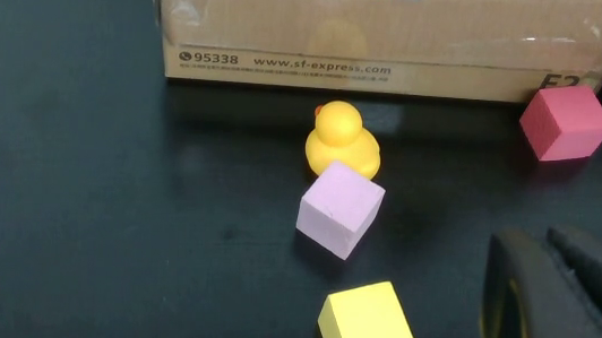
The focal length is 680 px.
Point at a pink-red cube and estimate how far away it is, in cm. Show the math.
Location: (565, 124)
Endpoints: (546, 88), (583, 157)
Size in pixels = √((583 - 546)² + (157 - 88)²) = 78 px
True size ≈ 5.6 cm
Distance = focal length · true size / size in pixels = 680 · 5.6 / 78 = 48.8 cm
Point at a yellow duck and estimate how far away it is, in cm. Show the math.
Location: (343, 140)
Endpoints: (308, 136), (376, 142)
Size in pixels = √((376 - 308)² + (142 - 136)²) = 68 px
True size ≈ 4.5 cm
Distance = focal length · true size / size in pixels = 680 · 4.5 / 68 = 45.0 cm
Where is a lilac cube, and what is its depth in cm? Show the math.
Location: (341, 209)
Endpoints: (316, 241), (360, 174)
Size in pixels = √((360 - 316)² + (241 - 174)²) = 80 px
True size ≈ 5.0 cm
Distance = focal length · true size / size in pixels = 680 · 5.0 / 80 = 42.5 cm
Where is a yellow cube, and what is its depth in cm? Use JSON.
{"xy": [367, 327], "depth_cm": 35.2}
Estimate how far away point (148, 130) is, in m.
0.469
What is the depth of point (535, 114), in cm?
47.7
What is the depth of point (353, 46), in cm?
46.1
